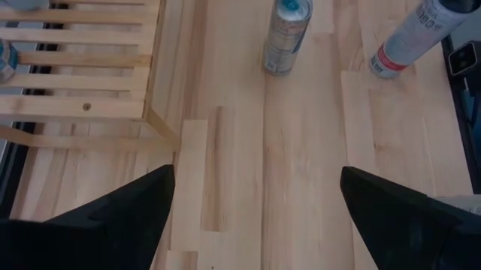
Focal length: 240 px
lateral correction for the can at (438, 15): right
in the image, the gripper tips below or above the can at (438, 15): below
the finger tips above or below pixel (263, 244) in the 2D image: above
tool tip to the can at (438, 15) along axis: 23.7 centimeters
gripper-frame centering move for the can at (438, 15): right 23.3 centimeters, up 9.6 centimeters
